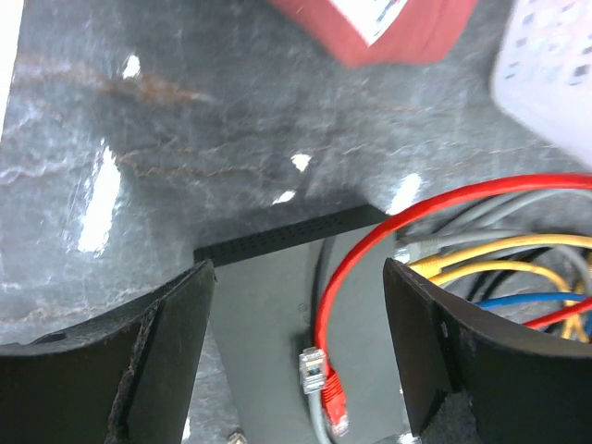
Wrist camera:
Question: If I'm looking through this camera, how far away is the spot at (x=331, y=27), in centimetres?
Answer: 12.6 cm

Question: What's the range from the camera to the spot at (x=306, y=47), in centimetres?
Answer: 16.0 cm

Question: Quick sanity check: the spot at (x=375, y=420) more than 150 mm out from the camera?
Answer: yes

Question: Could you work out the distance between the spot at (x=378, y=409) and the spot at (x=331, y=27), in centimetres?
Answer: 22.0 cm

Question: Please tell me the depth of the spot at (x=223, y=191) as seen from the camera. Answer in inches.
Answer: 6.9 in

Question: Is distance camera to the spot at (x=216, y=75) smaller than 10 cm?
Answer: no

